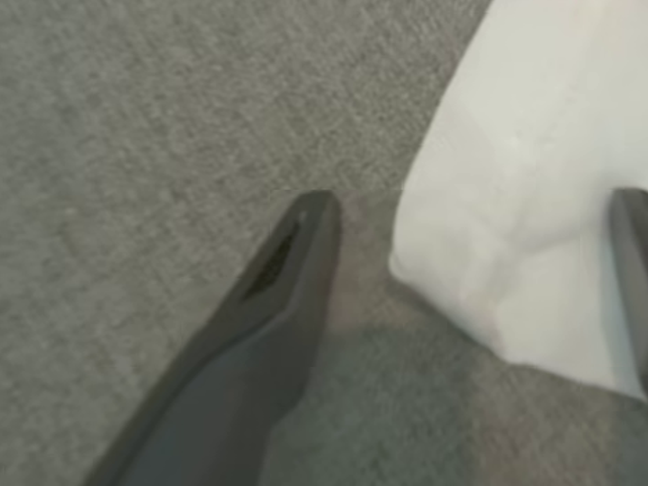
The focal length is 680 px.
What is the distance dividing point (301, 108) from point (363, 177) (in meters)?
0.014

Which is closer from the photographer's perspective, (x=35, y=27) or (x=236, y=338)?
(x=236, y=338)

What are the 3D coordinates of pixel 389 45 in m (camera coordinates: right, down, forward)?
(0.010, -0.031, 0.105)

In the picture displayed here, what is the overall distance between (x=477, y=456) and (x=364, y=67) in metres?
0.059

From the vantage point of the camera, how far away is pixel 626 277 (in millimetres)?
91

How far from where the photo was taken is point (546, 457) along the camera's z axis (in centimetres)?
9.6

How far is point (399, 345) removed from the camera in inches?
3.87

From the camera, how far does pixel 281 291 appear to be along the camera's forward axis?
86mm

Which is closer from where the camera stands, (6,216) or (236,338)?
(236,338)

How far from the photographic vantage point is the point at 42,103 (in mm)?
105

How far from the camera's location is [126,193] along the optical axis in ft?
0.336

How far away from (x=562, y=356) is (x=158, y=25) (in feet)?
0.255

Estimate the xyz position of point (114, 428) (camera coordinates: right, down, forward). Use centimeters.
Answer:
(-2.7, 2.4, 9.8)

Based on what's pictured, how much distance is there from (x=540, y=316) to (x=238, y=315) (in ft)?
0.140

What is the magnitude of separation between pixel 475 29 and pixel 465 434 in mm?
61

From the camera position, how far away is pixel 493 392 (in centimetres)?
9.7

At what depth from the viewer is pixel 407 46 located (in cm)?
10.5

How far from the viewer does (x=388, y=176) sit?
0.102m

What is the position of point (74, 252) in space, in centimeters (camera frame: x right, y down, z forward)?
(-3.4, 0.1, 10.2)
